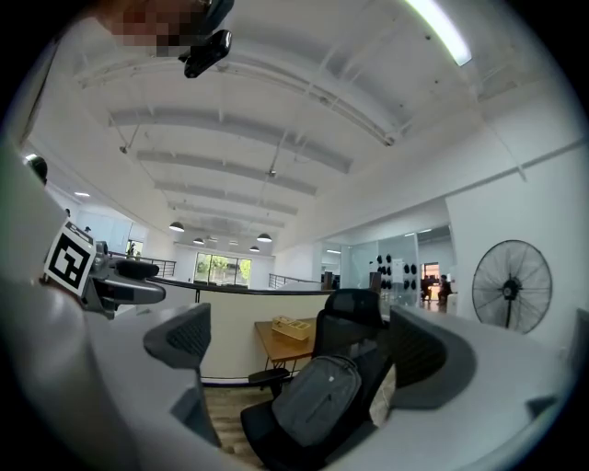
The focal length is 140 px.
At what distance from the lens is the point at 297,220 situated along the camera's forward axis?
5.365 m

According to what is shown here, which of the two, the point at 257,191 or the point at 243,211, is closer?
the point at 257,191

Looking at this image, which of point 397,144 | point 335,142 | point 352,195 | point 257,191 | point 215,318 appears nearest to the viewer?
point 215,318

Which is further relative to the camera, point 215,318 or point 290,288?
point 290,288

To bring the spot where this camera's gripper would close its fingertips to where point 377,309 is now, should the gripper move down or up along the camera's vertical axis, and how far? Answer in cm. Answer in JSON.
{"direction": "down", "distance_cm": 26.7}

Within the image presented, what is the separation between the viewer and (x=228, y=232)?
625.0cm

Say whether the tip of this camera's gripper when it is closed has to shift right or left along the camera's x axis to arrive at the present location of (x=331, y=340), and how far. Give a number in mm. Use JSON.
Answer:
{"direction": "right", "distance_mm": 213}

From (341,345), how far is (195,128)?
3.732 m

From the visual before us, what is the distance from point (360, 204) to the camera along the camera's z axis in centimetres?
255.2

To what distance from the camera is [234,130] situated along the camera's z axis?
2011 mm

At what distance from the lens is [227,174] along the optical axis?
3.462 m

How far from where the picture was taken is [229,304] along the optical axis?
1095 mm

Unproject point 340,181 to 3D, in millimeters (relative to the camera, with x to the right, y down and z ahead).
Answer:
(1115, -1383, 3202)

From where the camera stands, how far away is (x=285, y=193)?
4.396 meters

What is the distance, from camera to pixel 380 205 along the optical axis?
2.104 metres

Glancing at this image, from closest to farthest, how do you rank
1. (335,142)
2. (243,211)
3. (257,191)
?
(335,142) → (257,191) → (243,211)

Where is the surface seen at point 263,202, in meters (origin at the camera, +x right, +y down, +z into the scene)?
(-1.182, -1.290, 4.980)

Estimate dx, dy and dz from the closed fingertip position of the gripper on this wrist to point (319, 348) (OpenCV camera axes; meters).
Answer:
(0.152, 0.614, 0.597)

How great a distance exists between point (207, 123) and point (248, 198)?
2.987 meters

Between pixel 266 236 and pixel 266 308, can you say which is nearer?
pixel 266 308

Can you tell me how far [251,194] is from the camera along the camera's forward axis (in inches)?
180.76

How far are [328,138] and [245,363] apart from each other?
11.515 feet

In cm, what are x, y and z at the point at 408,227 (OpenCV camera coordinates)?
(295.3, -26.5, 306.9)

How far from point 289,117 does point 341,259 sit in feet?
14.582

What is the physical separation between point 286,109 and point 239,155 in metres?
1.634

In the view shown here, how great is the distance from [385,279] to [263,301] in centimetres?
382.8

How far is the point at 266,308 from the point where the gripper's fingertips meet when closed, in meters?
1.304
